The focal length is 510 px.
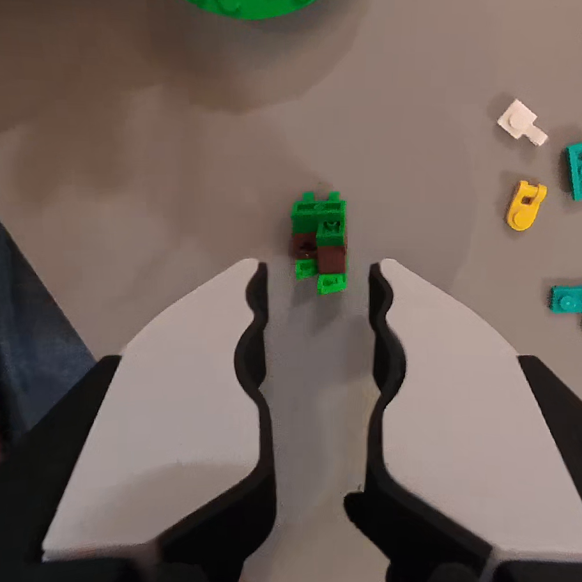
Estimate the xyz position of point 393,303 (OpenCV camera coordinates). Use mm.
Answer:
(22, 3, 107)

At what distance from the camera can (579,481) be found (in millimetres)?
68

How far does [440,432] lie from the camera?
0.077m

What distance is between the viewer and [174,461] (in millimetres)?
75

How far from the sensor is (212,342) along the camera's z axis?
98mm

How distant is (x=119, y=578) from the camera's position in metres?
0.061

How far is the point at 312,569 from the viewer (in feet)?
0.711

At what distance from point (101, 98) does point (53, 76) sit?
0.016 m

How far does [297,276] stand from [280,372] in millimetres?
45

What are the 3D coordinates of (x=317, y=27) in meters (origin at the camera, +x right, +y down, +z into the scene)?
(0.008, -0.075, 0.148)

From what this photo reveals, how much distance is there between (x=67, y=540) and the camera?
0.065 metres

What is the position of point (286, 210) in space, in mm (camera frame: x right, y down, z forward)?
(0, -26, 167)

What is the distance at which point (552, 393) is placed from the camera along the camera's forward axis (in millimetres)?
82

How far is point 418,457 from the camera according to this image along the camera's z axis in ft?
0.239
